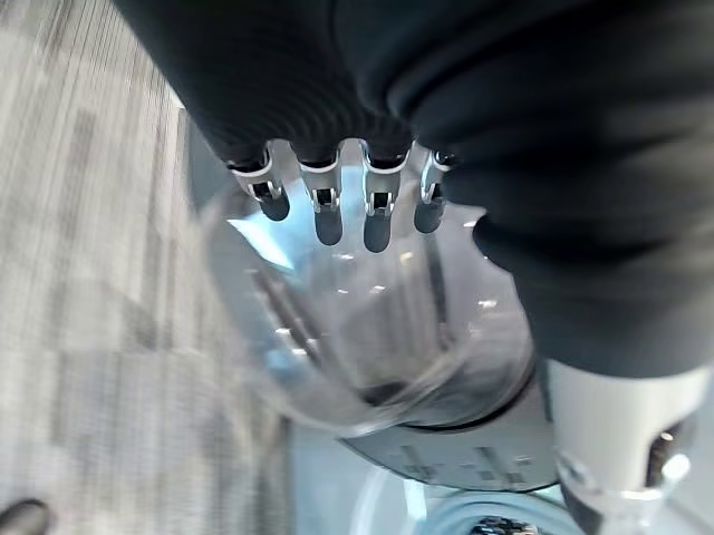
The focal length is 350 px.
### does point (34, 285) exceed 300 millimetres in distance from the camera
Yes

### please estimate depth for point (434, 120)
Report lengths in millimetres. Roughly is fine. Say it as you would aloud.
Sixty millimetres

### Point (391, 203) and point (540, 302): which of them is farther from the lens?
Point (391, 203)

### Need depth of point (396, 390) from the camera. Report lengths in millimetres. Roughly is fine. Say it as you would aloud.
One hundred sixty-nine millimetres

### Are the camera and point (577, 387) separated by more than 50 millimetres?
Yes

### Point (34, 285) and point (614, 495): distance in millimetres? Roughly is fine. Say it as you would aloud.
Six hundred forty millimetres

